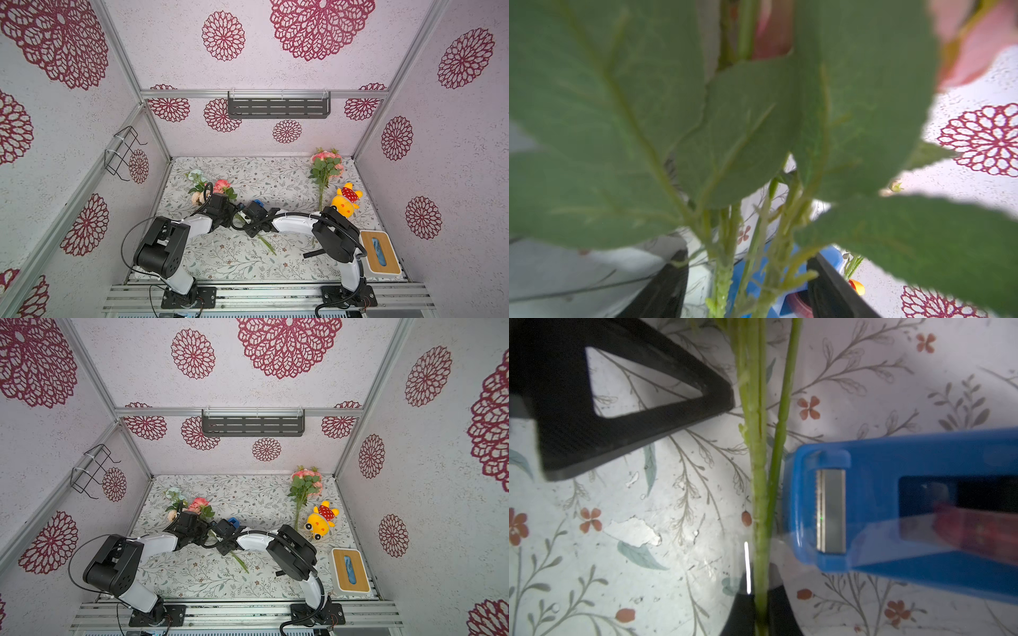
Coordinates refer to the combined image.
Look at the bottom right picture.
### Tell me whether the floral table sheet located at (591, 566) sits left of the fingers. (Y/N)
Y

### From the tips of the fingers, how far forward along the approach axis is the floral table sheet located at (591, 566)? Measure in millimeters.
6

